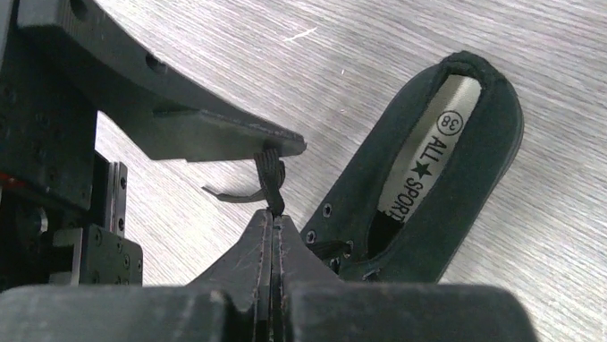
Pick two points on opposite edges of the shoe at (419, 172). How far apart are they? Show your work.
True size: about 6.5 cm
Opposite edges: (367, 137), (478, 213)
Size in the image = sqrt((478 - 367)^2 + (213 - 137)^2) = 135 px
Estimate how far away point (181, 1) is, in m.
0.316
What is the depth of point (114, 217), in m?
0.170
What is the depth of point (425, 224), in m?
0.177
